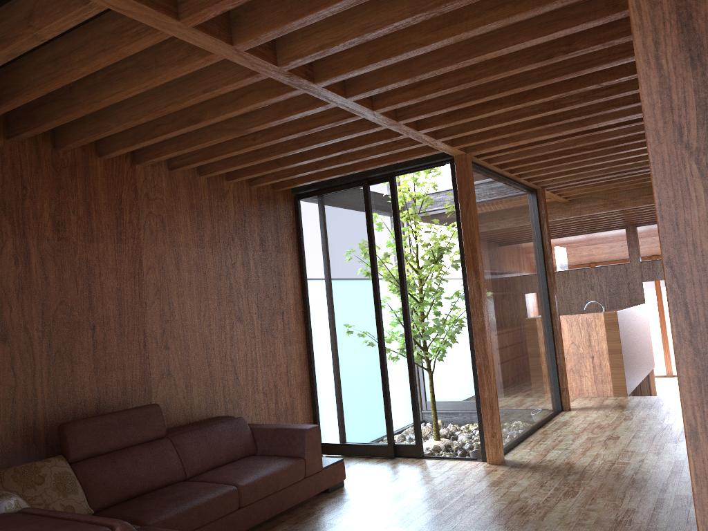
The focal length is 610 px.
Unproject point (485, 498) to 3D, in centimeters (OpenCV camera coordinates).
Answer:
(73, 138, 370)

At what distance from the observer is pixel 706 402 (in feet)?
1.48

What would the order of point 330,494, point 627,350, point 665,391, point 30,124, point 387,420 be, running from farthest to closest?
point 665,391
point 627,350
point 387,420
point 330,494
point 30,124

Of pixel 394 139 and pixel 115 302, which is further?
pixel 394 139

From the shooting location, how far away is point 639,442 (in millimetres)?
4687

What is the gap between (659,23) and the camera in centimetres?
47

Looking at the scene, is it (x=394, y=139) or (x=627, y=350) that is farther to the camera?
(x=627, y=350)

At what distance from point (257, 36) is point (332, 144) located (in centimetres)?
185

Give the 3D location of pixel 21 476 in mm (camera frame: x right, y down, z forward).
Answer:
(-1611, 974, 2885)

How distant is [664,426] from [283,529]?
3398 mm

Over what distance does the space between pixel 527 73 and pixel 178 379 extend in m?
2.90

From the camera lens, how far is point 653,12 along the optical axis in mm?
474

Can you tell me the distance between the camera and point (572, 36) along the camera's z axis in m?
2.86

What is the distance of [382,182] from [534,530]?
2909 mm

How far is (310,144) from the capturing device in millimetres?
3998

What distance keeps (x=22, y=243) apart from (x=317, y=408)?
2.80m

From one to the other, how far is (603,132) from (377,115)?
1.84 m

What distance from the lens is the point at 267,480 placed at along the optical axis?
3581mm

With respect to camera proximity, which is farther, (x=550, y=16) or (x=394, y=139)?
(x=394, y=139)

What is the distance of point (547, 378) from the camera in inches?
236

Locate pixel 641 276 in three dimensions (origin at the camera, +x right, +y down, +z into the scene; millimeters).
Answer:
(4048, 115, 8930)

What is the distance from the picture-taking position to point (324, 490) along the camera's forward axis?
4132mm

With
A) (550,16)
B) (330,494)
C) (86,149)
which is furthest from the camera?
(330,494)
